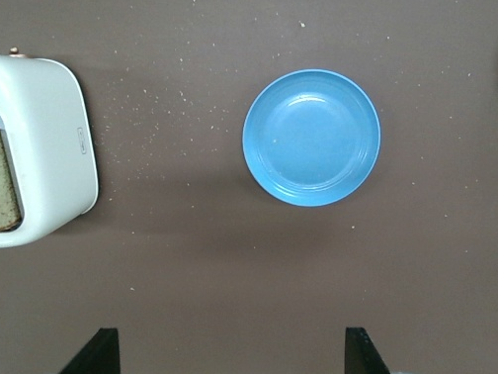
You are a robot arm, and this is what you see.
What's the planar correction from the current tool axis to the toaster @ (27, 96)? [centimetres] In the gripper's own frame, pointing the fingers straight at the toaster @ (27, 96) calls for a shift of 25.0 cm to the left and 14.4 cm up.
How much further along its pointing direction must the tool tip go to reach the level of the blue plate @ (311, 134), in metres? Measured along the approach axis, the fingertips are short of the blue plate @ (311, 134) by 0.414 m.
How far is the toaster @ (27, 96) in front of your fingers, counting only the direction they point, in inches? The remaining forward travel before the fingers are even with the toaster @ (27, 96) is 10.9 in.
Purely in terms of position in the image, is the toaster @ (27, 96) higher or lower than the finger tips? The toaster @ (27, 96) is higher in the image.
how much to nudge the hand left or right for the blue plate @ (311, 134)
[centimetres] The sideways correction needed to align the end effector with the blue plate @ (311, 134) is 9.0 cm to the right.
